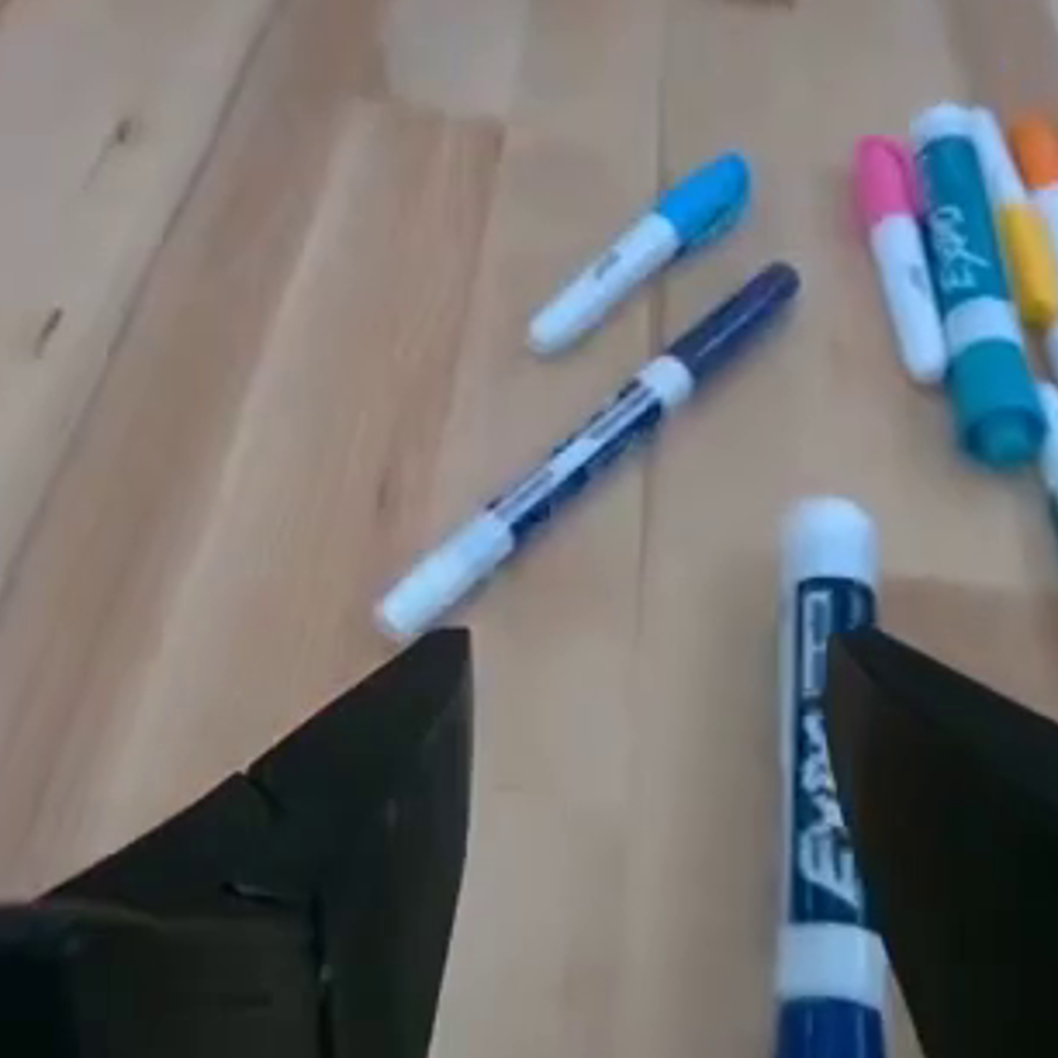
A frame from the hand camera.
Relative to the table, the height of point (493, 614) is 0 mm.
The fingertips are 88 mm off the table.
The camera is 185 mm above the table.
